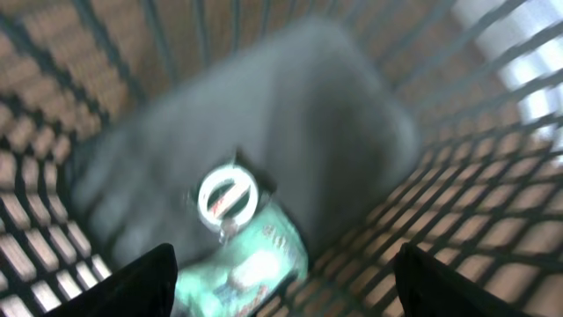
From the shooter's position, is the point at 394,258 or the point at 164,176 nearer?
the point at 394,258

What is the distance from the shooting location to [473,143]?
0.967 feet

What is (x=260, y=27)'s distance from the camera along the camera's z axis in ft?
1.006

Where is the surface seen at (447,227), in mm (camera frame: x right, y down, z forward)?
(129, 54, 224)

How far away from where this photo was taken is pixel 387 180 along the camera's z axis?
1.131ft

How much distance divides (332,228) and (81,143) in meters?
0.266

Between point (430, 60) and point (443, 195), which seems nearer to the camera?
point (443, 195)

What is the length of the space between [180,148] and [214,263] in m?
0.120

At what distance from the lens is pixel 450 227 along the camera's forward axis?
22.1 cm

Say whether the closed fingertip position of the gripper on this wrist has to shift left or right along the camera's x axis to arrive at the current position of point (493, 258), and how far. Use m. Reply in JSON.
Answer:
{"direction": "right", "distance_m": 0.130}

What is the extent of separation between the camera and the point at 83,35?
0.582ft

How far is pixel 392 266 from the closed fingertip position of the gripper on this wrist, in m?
0.162

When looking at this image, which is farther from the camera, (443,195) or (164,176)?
(164,176)

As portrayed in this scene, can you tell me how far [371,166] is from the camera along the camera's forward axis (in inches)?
13.66

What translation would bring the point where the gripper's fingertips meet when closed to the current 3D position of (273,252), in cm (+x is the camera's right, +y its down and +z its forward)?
(-1.0, 5.3, 17.1)

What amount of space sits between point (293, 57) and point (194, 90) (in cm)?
12.3

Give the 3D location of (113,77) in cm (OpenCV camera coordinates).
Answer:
(-13.8, -6.5, 22.8)

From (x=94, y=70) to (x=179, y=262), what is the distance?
18.3 cm

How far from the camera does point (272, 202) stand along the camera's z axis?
29.6 cm

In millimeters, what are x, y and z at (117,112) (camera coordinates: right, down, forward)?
(-159, -45, 270)

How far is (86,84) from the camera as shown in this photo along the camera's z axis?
0.703 ft

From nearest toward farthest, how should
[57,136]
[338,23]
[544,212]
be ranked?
[544,212], [57,136], [338,23]

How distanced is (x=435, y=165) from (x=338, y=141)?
0.113 metres

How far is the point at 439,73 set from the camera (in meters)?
0.308

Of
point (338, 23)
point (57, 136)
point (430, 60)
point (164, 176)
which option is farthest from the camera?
point (338, 23)

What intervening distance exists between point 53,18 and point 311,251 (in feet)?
0.914

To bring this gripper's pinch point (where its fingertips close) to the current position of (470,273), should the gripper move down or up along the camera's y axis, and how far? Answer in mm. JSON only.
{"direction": "down", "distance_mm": 37}
